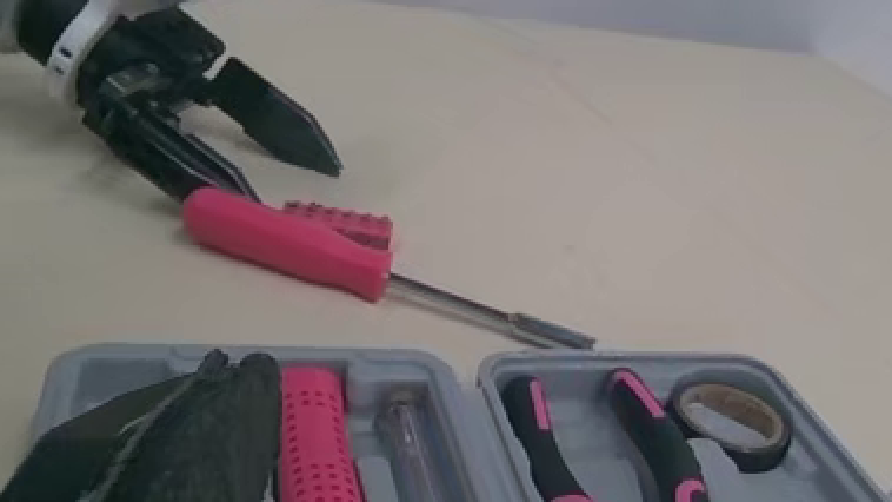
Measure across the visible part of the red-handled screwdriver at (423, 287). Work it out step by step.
Actual size ≈ 17.0 cm
Endpoints: (183, 207), (592, 343)
Size in pixels = √((592 − 183)² + (343 − 207)²) = 431 px
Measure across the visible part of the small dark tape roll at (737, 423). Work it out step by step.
Actual size ≈ 4.3 cm
Endpoints: (680, 387), (783, 453)
Size in pixels = √((783 − 680)² + (453 − 387)²) = 122 px
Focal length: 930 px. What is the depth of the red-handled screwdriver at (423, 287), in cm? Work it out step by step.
Distance = focal length × actual size ÷ size in pixels = 930 × 17.0 ÷ 431 = 36.7 cm
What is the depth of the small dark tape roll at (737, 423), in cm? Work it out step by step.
Distance = focal length × actual size ÷ size in pixels = 930 × 4.3 ÷ 122 = 32.8 cm
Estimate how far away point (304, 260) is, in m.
0.367
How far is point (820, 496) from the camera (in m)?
0.301
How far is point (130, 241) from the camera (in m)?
0.363
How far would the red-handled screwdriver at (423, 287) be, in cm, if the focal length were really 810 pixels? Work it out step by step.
Distance = focal length × actual size ÷ size in pixels = 810 × 17.0 ÷ 431 = 31.9 cm
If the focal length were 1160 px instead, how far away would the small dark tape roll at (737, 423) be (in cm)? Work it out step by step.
Distance = focal length × actual size ÷ size in pixels = 1160 × 4.3 ÷ 122 = 40.9 cm
